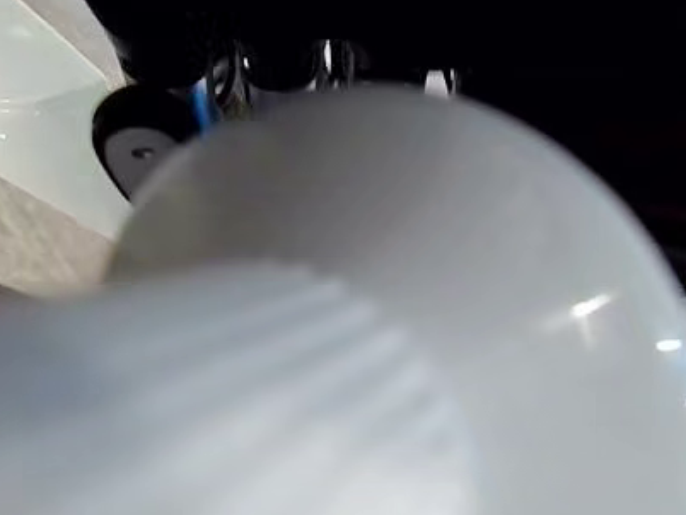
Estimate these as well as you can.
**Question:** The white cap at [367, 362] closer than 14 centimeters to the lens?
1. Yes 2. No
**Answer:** 1.

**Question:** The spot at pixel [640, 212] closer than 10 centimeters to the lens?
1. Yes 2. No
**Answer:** 1.

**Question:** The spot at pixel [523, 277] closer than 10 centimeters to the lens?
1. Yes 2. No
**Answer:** 1.

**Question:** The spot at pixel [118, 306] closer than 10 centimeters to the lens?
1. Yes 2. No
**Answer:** 1.

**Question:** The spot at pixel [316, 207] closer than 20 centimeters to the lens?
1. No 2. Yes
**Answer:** 2.

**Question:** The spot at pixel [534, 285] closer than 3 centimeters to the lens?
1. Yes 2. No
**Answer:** 2.

